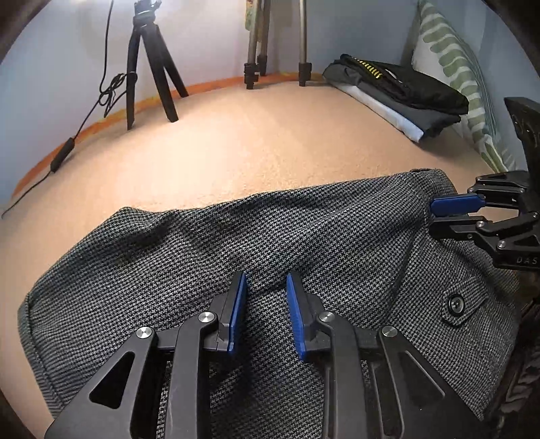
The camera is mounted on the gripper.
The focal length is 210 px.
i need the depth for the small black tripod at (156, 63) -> 18.4 cm.
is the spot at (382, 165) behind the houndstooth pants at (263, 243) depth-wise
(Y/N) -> Y.
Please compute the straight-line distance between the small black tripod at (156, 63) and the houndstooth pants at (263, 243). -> 27.5 cm.
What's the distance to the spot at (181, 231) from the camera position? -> 13.1 cm.
